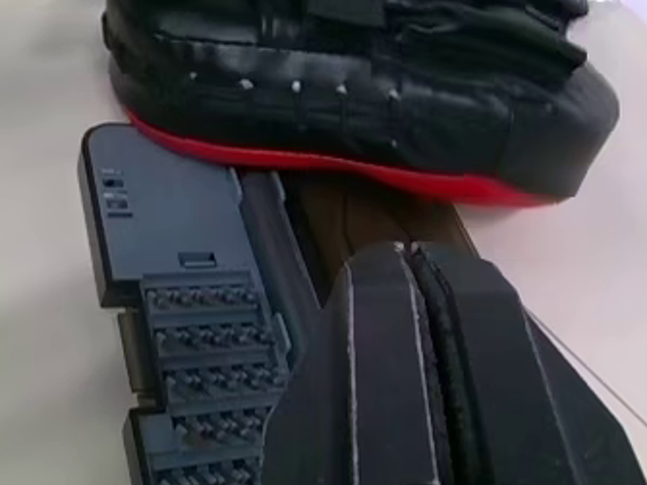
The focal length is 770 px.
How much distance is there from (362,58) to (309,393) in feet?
0.811

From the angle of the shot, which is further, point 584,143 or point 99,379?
point 584,143

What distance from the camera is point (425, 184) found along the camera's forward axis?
1.061 feet

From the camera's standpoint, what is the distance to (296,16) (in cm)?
29.4

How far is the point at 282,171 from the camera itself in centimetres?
32.3

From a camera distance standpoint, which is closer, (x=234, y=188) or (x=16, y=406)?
(x=16, y=406)

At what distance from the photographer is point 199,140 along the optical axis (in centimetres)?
30.7

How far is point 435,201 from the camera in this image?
14.13 inches

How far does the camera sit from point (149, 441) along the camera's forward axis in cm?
23.2

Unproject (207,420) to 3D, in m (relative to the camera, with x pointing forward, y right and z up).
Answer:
(0.244, -0.037, -0.057)

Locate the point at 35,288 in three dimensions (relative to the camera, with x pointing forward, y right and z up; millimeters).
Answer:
(267, -102, -16)

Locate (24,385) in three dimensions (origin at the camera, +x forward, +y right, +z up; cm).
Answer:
(24.1, -9.5, -4.6)

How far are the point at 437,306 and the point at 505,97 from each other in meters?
0.255

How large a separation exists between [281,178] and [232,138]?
0.095ft

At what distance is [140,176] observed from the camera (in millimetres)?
299

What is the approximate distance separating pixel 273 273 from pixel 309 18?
0.099 m

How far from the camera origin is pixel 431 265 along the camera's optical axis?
82 millimetres

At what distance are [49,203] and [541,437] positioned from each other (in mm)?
264

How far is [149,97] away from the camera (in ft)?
0.993

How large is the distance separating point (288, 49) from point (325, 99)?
0.079ft
